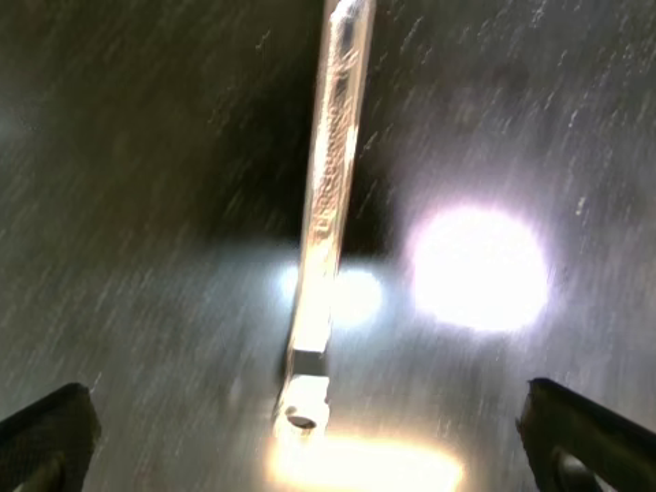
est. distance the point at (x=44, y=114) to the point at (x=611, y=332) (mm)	201
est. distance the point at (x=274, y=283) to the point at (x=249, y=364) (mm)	32
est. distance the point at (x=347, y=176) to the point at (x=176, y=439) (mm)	117
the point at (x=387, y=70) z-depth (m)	0.134
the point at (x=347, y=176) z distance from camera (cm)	13.9
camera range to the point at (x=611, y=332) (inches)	6.3
